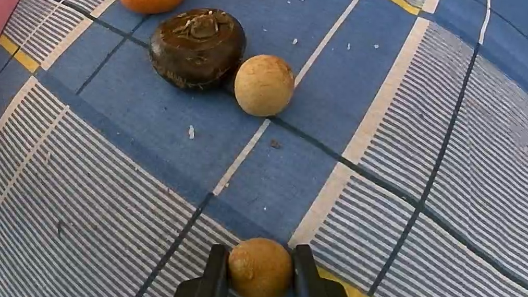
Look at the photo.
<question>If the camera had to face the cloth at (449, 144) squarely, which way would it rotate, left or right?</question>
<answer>right</answer>
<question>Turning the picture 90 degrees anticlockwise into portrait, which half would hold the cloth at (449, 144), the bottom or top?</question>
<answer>top</answer>
